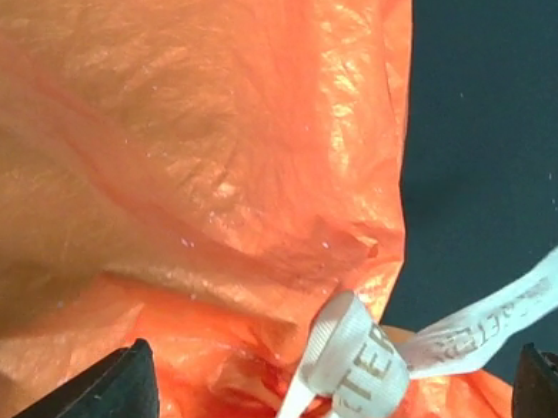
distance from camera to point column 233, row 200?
about 0.138 m
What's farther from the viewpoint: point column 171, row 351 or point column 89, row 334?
point column 171, row 351
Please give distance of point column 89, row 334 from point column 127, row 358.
about 0.039 m
